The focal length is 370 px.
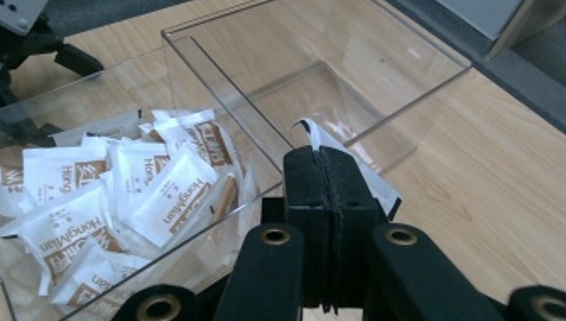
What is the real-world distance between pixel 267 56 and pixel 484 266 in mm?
278

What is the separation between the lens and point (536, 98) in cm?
138.4

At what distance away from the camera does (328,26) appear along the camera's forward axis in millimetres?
396

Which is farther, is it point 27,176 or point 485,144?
point 485,144

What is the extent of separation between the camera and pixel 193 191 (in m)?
0.259

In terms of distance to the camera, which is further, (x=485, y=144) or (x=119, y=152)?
(x=485, y=144)

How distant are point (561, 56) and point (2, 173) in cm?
196.0

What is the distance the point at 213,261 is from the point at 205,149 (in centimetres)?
8.2

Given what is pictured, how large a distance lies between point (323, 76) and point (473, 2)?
133.1 cm

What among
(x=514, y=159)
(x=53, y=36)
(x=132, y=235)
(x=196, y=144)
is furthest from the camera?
(x=514, y=159)

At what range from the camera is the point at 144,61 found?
0.273 metres

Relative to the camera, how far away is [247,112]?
237mm

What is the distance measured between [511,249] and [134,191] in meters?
0.316

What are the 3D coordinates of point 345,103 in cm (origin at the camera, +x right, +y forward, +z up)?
(6.8, 40.1, 6.2)

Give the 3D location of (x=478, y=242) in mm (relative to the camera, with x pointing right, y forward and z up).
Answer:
(173, 325, -72)

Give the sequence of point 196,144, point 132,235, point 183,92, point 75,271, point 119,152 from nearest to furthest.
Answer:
point 75,271 < point 132,235 < point 119,152 < point 196,144 < point 183,92

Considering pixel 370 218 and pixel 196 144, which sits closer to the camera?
pixel 370 218

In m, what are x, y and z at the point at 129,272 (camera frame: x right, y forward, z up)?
(-0.091, 0.219, -0.067)

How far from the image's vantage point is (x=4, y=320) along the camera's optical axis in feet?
0.827

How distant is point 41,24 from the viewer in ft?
1.138

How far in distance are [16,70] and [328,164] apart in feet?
1.344

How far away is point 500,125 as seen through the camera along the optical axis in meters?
0.410

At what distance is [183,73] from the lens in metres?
0.279
